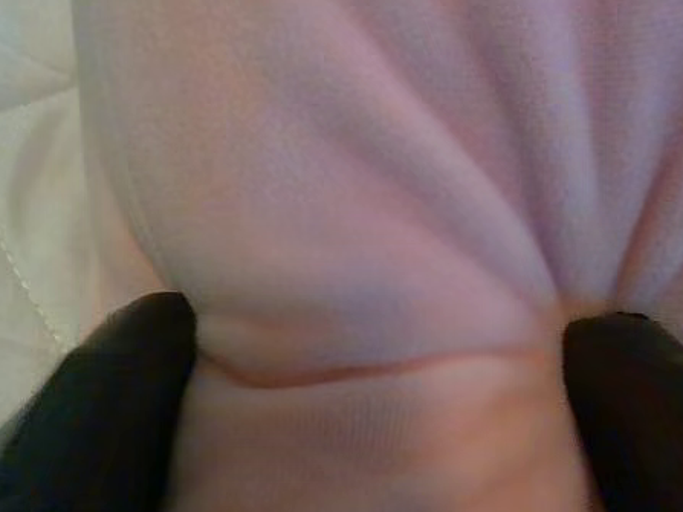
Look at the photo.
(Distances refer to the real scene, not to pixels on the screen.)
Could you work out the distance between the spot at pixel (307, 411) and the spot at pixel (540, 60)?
around 5.1 cm
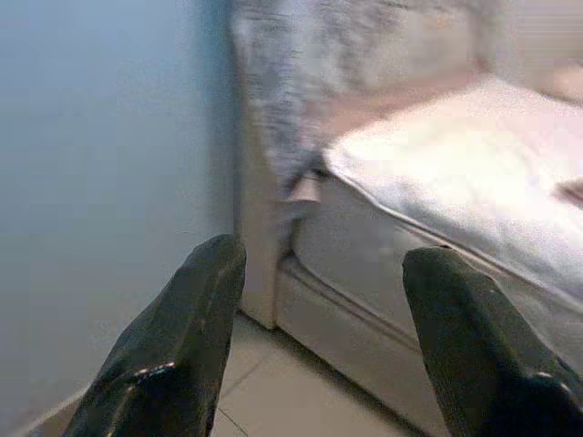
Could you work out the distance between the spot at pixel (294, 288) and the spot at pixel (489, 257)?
around 45.5 cm
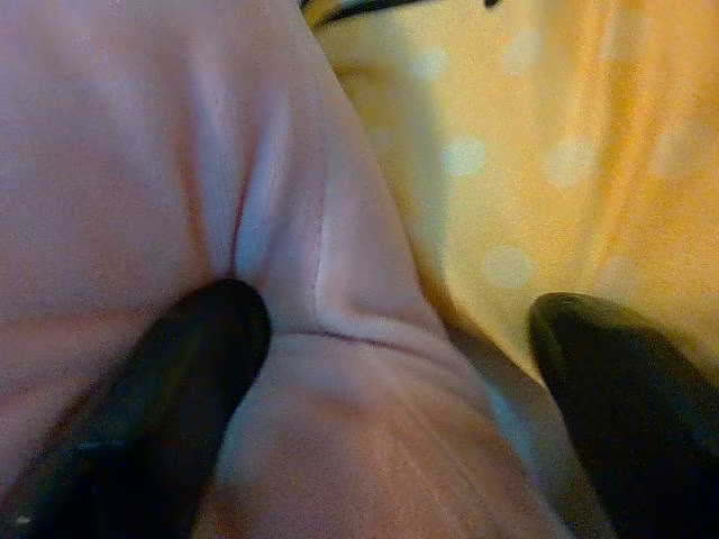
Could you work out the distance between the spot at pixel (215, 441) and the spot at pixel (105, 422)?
around 2.3 cm
